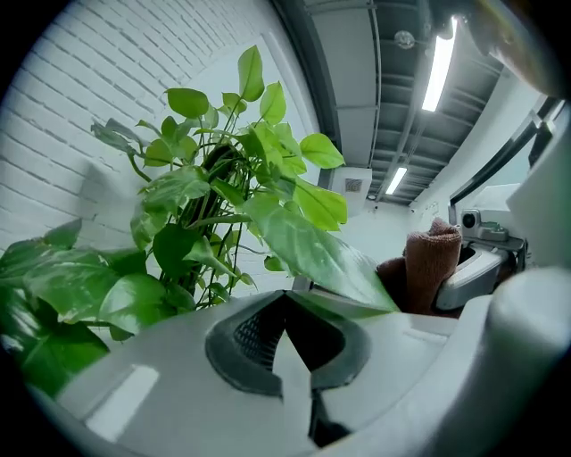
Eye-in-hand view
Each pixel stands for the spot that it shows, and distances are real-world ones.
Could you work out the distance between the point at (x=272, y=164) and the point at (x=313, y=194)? 0.08 metres
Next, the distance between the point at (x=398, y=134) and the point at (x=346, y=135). 1.00 metres
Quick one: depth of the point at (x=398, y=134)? 1.63 metres
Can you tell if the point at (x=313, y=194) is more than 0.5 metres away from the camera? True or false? false
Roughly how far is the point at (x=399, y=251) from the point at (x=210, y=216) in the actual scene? 4.40 metres
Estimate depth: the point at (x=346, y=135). 1.79 metres
